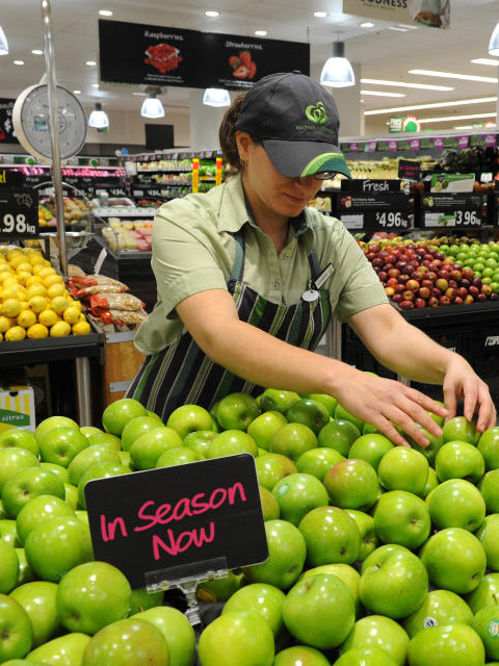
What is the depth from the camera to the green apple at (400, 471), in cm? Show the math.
Edge pixels: (377, 471), (429, 471)
Physical size parallel to the image plane ~ 9.5 cm
Size in pixels = 429 - 377 = 52 px
Focal length ~ 740 px
Depth = focal length * physical size / size in pixels = 740 * 9.5 / 52 = 135.2 cm
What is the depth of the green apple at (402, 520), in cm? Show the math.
Edge pixels: (403, 491), (403, 546)
Physical size parallel to the image plane ~ 9.1 cm
Size in pixels = 546 - 491 = 55 px
Depth = focal length * physical size / size in pixels = 740 * 9.1 / 55 = 122.4 cm
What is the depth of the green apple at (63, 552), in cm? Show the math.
Edge pixels: (24, 549), (92, 549)
Physical size parallel to the image plane ~ 9.7 cm
Size in pixels = 92 - 24 = 68 px
Depth = focal length * physical size / size in pixels = 740 * 9.7 / 68 = 105.6 cm
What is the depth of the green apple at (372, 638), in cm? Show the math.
Edge pixels: (342, 646), (406, 659)
Physical size parallel to the image plane ~ 8.8 cm
Size in pixels = sqrt((406 - 342)**2 + (659 - 646)**2) = 65 px
Depth = focal length * physical size / size in pixels = 740 * 8.8 / 65 = 100.2 cm
